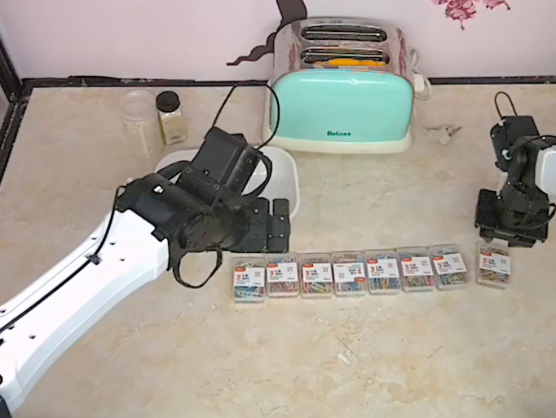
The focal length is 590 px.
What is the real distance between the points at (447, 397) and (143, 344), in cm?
45.1
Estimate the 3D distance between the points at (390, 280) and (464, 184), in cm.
26.1
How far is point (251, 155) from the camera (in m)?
0.631
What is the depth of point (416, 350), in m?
0.886
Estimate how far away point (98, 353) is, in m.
0.884
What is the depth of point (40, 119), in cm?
120.0
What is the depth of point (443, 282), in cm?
94.0
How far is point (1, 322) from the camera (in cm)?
44.9
